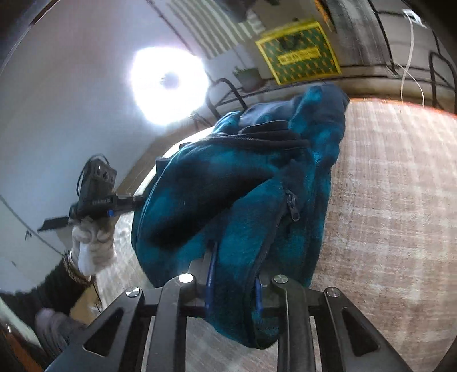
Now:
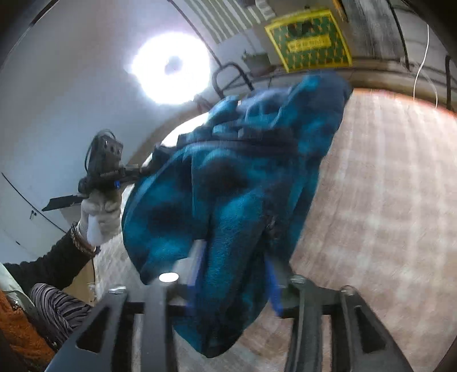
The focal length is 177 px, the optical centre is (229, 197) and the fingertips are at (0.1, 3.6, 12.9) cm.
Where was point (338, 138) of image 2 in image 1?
[344, 146]
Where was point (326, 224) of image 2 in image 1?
[346, 223]
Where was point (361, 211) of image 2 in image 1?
[374, 207]
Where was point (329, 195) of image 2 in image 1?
[343, 198]
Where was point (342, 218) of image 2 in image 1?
[359, 216]
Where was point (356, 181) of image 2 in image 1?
[365, 183]
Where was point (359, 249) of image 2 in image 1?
[377, 240]
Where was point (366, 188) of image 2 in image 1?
[375, 188]
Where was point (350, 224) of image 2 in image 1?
[366, 221]
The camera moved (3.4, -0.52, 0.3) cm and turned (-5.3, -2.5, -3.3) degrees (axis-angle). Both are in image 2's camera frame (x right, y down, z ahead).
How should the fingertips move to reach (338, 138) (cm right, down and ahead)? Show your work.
In image 1: (344, 146)
Lens distortion: too large to triangulate
Depth: about 18.7 cm
Right of the camera: about 14.0 cm
Down from the camera: about -7.6 cm
From the fingertips = (right, down, depth) - fingertips = (14.0, -7.6, 18.7) - (0.1, 3.6, 12.9) = (13.9, -11.2, 5.8) cm
Between the fingers? no
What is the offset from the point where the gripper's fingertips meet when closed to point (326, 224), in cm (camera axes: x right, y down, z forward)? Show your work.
In image 1: (346, 223)
Lens distortion: too large to triangulate
Depth: about 14.3 cm
Right of the camera: about 8.9 cm
Down from the camera: about 2.4 cm
From the fingertips = (right, down, depth) - fingertips = (8.9, 2.4, 14.3) - (0.1, 3.6, 12.9) = (8.8, -1.2, 1.4) cm
Between the fingers? no
